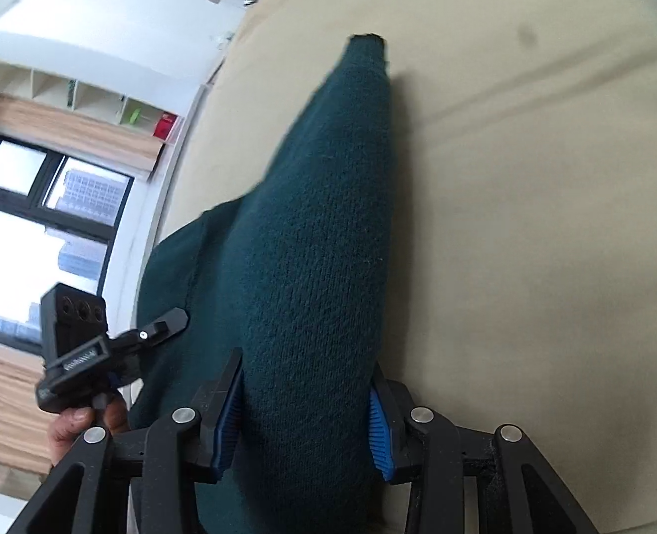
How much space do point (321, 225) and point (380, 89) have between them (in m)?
0.095

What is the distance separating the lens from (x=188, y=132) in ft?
5.264

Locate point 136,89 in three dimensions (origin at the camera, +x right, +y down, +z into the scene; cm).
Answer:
(-128.8, -125.5, 156.5)

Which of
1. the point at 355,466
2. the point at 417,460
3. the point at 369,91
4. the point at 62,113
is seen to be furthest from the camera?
the point at 62,113

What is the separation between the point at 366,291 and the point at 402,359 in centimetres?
4.1

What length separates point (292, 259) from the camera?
0.356 feet

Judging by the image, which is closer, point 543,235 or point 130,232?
point 543,235

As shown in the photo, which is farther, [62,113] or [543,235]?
[62,113]

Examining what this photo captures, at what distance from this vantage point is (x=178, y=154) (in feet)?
5.049

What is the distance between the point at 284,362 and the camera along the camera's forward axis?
101 mm

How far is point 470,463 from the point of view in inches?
2.63

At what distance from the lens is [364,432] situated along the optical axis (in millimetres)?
99

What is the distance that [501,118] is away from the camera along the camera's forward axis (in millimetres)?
119

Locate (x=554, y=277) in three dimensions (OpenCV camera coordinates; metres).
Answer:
(0.084, 0.003, 0.091)

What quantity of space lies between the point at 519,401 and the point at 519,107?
0.128 metres

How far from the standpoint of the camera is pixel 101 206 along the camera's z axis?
209.4 cm

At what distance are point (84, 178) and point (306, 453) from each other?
291.8 centimetres

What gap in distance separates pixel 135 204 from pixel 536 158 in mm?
2729

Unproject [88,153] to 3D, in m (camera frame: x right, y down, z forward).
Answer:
(-1.924, -0.963, 1.835)

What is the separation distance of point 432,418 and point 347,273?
0.186 ft

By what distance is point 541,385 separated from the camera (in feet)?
0.279

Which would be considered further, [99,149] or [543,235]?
[99,149]

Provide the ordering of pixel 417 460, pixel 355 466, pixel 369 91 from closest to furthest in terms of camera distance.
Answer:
1. pixel 417 460
2. pixel 355 466
3. pixel 369 91
